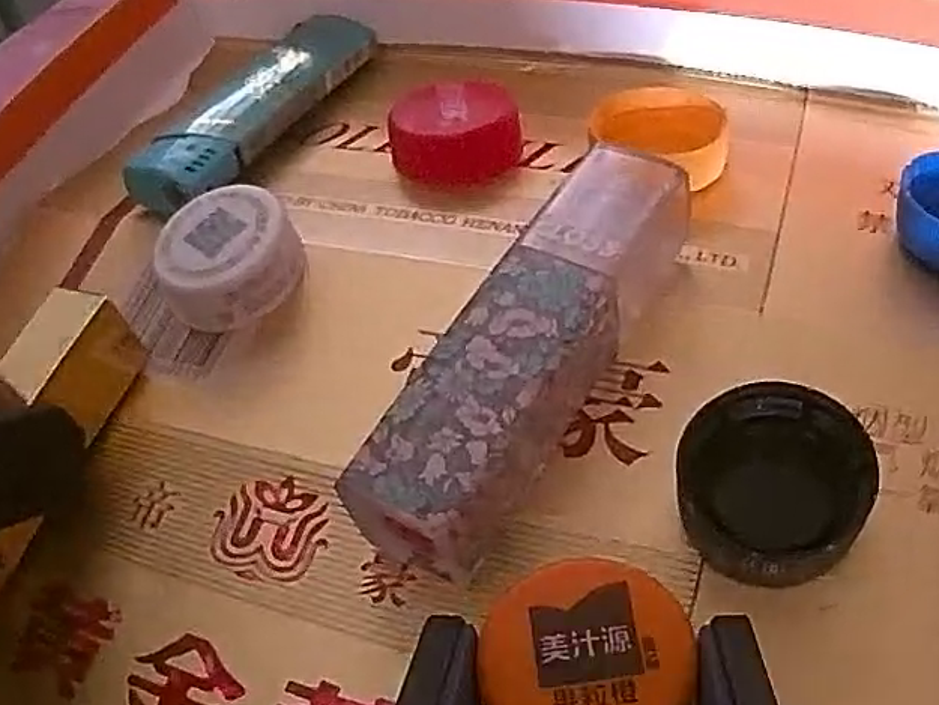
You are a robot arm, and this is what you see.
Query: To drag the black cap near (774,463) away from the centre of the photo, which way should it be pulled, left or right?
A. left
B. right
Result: B
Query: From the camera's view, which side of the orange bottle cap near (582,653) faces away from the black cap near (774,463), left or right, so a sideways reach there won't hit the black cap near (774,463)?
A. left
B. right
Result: A
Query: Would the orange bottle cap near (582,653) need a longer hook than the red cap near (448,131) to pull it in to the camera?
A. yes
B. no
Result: B
